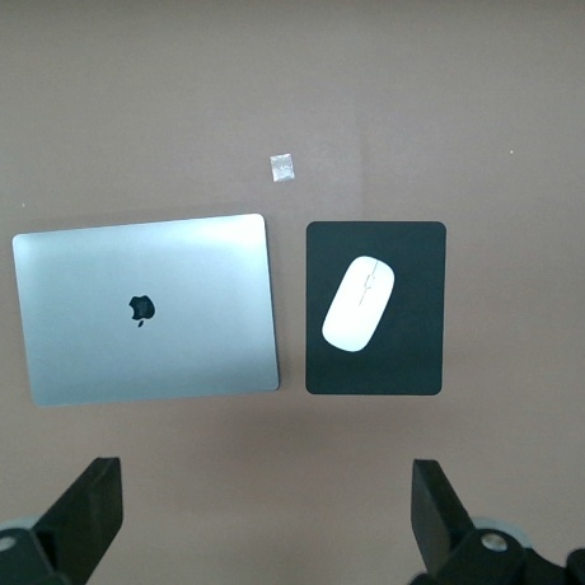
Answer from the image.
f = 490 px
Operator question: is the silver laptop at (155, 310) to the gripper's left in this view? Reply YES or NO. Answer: YES
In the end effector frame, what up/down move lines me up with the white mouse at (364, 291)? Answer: 2cm up
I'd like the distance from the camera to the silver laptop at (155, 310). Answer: Around 58cm
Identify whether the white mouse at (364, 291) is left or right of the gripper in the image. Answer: Right
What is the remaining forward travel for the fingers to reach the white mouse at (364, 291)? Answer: Around 42cm
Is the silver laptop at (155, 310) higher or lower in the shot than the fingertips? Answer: Higher
